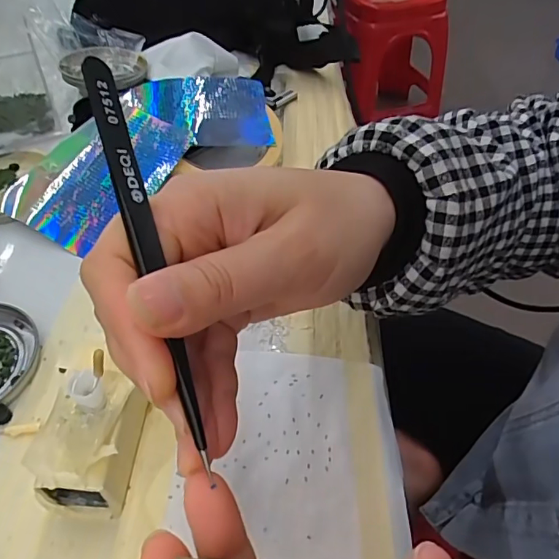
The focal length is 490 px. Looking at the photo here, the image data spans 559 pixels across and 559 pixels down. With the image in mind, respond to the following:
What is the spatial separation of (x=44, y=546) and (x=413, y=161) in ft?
0.764

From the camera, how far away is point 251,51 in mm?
539

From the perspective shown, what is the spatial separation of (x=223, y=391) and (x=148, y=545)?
0.053m

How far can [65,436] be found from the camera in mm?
216

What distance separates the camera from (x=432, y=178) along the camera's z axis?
0.673 feet

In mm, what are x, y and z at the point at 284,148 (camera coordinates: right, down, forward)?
(4, -106, 399)

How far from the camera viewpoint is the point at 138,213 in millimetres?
149

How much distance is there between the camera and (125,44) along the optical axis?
1.611 ft

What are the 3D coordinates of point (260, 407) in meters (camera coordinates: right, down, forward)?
(-0.010, 0.068, 0.259)

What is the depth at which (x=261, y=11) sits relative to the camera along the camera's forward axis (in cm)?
50.5

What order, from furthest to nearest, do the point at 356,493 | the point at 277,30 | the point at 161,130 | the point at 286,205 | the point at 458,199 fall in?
the point at 277,30
the point at 161,130
the point at 356,493
the point at 458,199
the point at 286,205

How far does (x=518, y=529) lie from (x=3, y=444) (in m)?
0.285

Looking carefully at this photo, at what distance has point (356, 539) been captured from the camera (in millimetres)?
215

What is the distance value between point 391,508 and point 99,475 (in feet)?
0.426

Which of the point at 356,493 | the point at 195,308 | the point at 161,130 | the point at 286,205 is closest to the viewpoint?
the point at 195,308

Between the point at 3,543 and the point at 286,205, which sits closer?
the point at 286,205

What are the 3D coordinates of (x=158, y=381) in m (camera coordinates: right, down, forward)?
(-0.034, 0.029, 0.138)

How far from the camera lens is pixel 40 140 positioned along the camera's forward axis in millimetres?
432

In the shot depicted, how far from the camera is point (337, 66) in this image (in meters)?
0.478

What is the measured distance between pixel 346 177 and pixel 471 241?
69mm

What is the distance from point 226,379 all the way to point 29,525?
12.8 centimetres

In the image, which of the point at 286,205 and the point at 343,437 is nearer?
the point at 286,205

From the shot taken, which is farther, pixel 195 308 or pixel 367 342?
pixel 367 342
